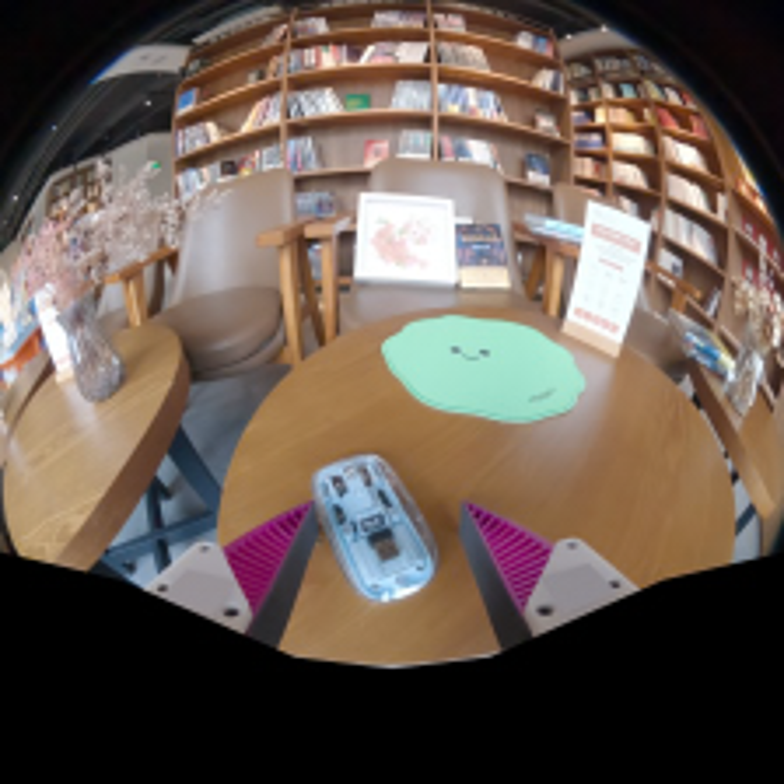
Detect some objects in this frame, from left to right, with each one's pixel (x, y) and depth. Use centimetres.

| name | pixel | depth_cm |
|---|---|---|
| brown leather chair | [232, 302] | 78.8 |
| white framed picture | [400, 239] | 81.8 |
| brown leather chair | [477, 194] | 82.7 |
| dark blue book | [477, 246] | 82.3 |
| green mouse pad | [491, 369] | 34.1 |
| dark blue book | [537, 166] | 140.8 |
| white sign stand | [614, 253] | 31.6 |

